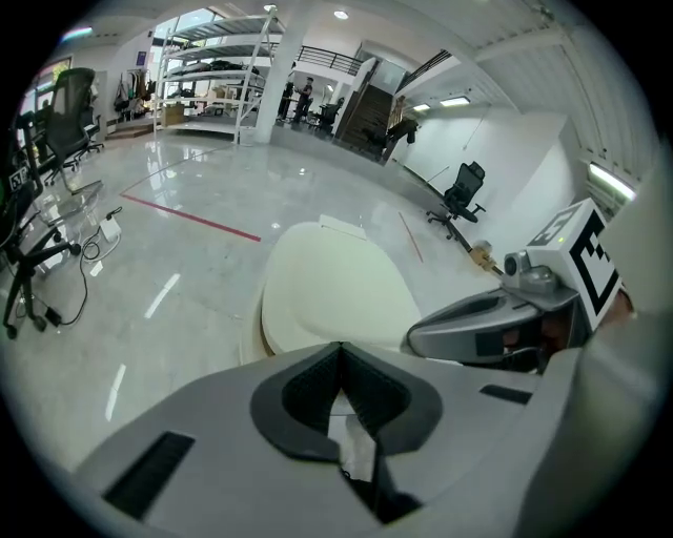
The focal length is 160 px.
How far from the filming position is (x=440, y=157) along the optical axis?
3.119 metres

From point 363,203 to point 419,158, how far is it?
170.93 inches

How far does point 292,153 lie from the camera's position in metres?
1.985

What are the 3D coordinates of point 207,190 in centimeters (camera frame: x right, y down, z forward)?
(-86.2, -52.2, 82.3)

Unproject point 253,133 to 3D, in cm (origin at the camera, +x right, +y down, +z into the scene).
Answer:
(-112.3, -183.1, 161.8)

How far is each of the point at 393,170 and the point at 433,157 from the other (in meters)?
2.214

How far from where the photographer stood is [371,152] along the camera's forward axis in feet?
9.431

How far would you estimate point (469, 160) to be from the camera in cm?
226.2

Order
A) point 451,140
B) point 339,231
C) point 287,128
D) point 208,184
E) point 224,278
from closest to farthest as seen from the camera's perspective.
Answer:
point 339,231 → point 224,278 → point 208,184 → point 287,128 → point 451,140

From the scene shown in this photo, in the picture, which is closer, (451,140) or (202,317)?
(202,317)

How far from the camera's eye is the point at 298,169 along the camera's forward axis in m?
1.570

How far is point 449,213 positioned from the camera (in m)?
2.509

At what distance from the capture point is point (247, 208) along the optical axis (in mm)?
847

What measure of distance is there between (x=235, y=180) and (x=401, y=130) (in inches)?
114.32

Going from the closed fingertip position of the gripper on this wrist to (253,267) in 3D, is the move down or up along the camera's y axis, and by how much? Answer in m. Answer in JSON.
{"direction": "up", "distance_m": 0.059}

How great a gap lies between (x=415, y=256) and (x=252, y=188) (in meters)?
1.370

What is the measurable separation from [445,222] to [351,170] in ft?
5.584

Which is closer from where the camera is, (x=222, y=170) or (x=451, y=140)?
(x=222, y=170)

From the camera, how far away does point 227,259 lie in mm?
595

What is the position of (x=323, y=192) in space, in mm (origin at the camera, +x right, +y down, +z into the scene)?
(-123, -693, 1360)

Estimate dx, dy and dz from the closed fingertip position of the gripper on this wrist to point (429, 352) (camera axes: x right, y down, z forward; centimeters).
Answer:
(6.8, 1.5, 0.0)

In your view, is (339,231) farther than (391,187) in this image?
No

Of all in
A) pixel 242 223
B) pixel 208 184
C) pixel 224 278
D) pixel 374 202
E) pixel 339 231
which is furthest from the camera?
pixel 374 202

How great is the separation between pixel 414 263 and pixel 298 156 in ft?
7.019

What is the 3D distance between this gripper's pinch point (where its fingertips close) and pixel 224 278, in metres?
0.614

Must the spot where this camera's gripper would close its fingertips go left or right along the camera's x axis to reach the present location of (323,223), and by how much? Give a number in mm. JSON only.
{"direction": "left", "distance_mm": 34}

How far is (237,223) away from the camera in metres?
0.742
